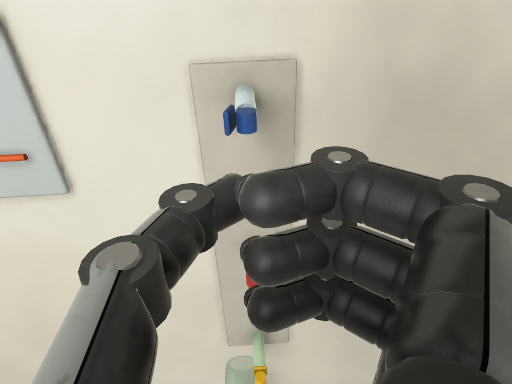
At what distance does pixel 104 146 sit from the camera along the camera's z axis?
1.110 feet

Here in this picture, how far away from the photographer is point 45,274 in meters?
0.432

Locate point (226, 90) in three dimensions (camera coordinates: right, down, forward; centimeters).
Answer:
(-2.8, -9.7, 30.9)

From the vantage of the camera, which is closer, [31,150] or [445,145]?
[31,150]

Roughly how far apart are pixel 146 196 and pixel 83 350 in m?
0.323

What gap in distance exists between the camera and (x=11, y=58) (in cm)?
28.3

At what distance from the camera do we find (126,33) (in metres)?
0.283

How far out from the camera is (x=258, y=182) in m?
0.083

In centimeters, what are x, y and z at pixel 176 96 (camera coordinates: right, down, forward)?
(-7.7, -9.3, 31.5)

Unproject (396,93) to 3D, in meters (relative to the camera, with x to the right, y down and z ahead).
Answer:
(0.140, -0.098, 0.324)

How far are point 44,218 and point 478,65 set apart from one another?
1.620 ft

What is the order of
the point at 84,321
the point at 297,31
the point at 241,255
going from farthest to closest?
the point at 297,31 > the point at 241,255 > the point at 84,321

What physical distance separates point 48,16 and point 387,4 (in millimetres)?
289

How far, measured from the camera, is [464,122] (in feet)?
1.129

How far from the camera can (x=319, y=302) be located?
0.364 ft

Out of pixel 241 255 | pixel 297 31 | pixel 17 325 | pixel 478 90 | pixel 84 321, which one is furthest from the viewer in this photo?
pixel 17 325

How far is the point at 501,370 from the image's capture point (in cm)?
4.1

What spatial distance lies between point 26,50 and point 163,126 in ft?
0.428

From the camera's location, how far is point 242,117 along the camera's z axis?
0.243 m

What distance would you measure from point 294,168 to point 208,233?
46 millimetres

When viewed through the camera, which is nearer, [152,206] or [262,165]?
[262,165]

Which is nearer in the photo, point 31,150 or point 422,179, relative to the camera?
point 422,179

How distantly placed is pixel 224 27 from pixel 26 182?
264mm
